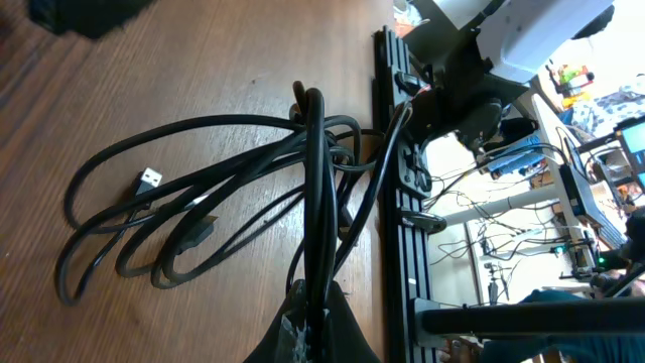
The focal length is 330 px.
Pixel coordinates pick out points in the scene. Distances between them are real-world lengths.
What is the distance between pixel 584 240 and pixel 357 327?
1.515 metres

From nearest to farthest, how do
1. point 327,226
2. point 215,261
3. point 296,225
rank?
point 327,226 → point 215,261 → point 296,225

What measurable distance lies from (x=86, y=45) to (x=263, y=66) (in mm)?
155

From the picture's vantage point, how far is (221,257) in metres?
0.242

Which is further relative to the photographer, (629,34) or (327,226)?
(629,34)

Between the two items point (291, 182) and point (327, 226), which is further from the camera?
point (291, 182)

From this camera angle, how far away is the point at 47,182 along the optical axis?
0.186 metres

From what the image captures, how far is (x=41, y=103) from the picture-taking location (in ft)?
0.642

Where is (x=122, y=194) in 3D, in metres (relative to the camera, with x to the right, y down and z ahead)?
(-0.130, 0.008, 0.210)

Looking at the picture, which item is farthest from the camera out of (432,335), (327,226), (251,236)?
(432,335)

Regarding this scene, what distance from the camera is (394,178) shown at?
40.4cm

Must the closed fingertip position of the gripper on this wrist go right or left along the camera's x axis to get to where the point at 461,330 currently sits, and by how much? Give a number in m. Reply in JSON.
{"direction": "right", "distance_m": 0.135}

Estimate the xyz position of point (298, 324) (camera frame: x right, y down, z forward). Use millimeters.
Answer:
(-5, 29, 67)

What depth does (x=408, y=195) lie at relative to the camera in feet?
1.368

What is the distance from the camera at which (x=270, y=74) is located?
341mm

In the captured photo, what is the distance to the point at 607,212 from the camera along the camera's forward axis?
1.440 metres

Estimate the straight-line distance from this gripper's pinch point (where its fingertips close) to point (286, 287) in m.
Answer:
0.186

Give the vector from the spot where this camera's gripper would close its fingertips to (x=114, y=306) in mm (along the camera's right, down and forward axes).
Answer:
(-121, 38, 93)

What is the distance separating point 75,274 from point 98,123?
97mm

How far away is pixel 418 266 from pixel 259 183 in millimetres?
215

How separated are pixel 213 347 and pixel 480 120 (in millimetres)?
343

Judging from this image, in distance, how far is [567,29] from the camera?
0.948 feet

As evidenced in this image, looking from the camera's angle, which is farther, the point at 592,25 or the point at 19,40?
the point at 592,25

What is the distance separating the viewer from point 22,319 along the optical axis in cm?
16.2

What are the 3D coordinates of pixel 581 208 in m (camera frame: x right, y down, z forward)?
(0.937, 0.094, 1.178)

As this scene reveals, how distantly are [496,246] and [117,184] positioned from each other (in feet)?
8.844

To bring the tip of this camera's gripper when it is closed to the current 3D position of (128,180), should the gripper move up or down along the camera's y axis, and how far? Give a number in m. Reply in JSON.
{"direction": "up", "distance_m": 0.035}
